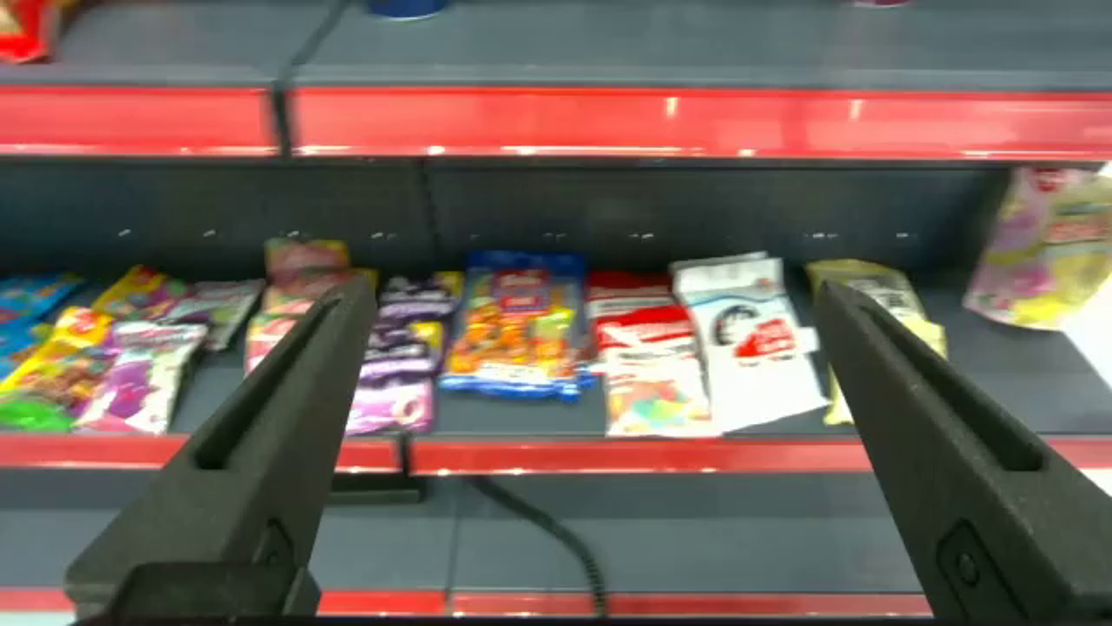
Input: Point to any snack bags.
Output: [520, 322]
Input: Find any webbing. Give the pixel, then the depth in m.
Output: I can't find the webbing in this picture.
